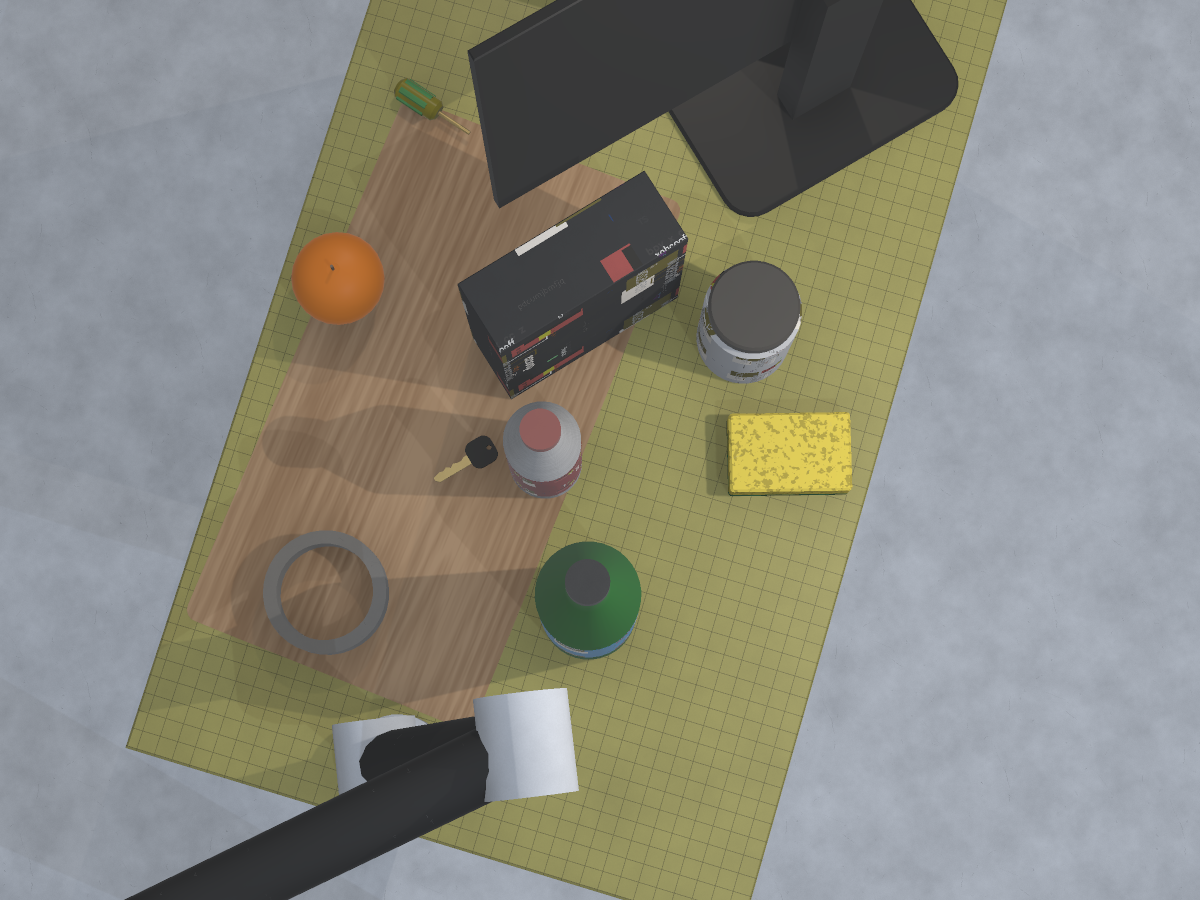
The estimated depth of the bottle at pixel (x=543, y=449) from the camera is 5.2 feet.
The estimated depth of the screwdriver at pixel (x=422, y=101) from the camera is 5.8 feet.
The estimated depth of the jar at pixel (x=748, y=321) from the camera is 5.3 feet.
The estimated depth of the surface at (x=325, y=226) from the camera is 5.8 feet.
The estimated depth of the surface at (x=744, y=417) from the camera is 5.7 feet.
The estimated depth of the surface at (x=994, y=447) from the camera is 8.7 feet.
